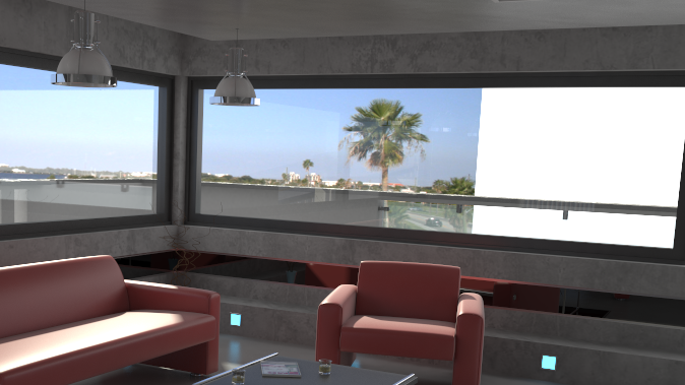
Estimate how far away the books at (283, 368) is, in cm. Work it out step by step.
Edge pixels: (260, 368), (299, 369)
Physical size ≈ 23.6 cm
Size in the image = √((299 - 260)² + (369 - 368)²) = 39 px
Focal length ≈ 900 px
Depth = focal length · physical size / size in the image = 900 · 23.6 / 39 = 544.6 cm
